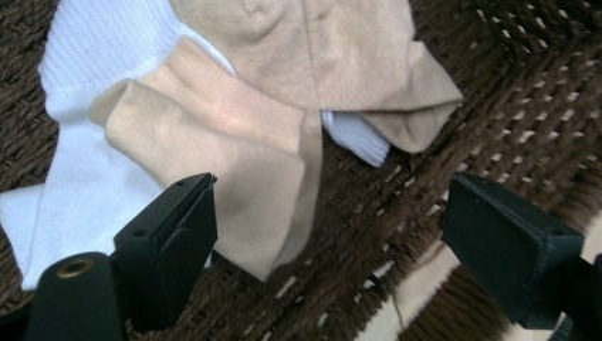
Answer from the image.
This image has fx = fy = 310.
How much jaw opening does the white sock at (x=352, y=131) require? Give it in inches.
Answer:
About 0.8 in.
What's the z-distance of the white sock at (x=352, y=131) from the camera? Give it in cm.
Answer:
About 18.1 cm.
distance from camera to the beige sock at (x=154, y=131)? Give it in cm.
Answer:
About 11.5 cm.
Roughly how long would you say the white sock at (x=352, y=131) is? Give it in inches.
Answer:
About 1.8 in.
